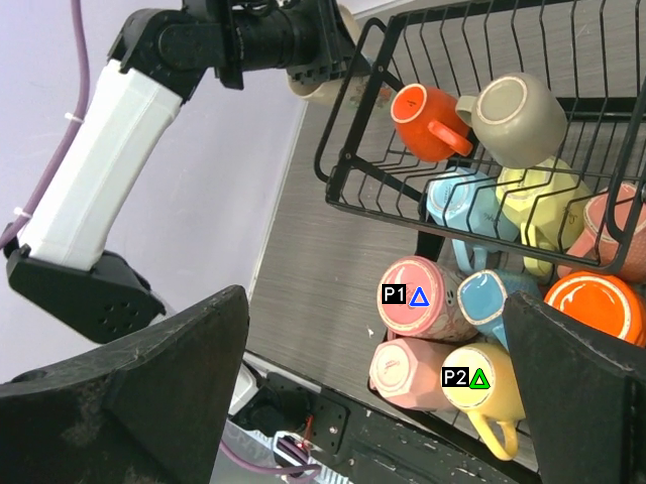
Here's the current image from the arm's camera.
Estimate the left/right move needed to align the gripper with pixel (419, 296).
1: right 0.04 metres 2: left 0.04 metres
1
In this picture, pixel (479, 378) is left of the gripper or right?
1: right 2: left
1
